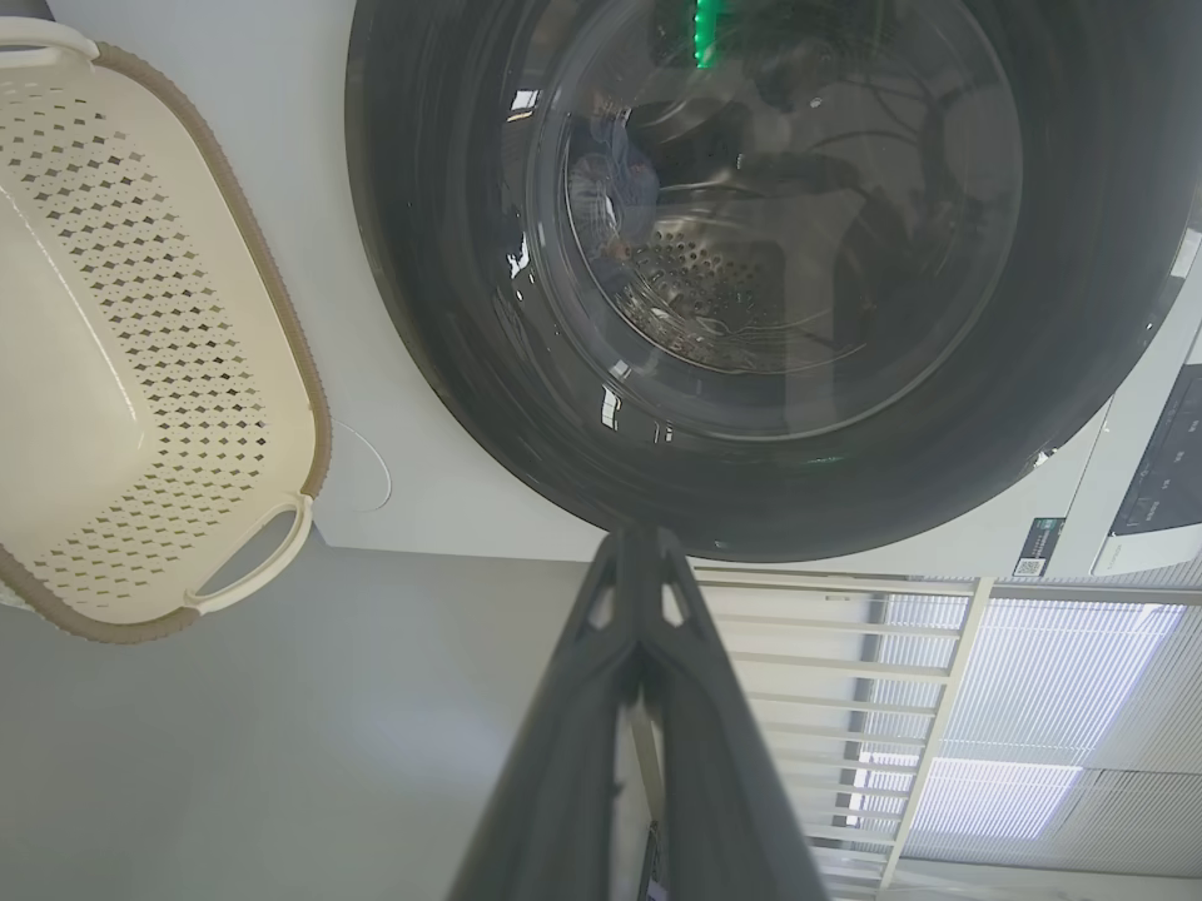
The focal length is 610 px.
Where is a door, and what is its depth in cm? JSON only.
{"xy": [456, 327], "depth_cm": 39.0}
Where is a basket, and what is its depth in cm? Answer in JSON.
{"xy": [44, 377], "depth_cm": 38.4}
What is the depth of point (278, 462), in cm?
44.5
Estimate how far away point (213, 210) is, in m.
0.38
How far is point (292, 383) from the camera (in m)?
0.44
